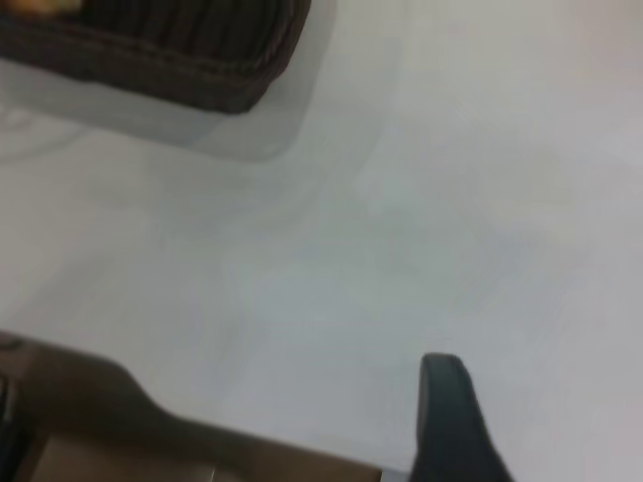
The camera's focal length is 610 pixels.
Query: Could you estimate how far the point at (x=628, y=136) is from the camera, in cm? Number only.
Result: 50.0
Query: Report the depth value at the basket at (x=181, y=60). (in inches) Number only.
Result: 15.7
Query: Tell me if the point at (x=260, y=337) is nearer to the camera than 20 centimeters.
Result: no
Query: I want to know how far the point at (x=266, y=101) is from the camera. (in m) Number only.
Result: 0.502
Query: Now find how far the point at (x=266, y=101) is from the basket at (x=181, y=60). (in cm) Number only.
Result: 11.2
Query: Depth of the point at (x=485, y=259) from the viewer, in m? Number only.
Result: 0.458
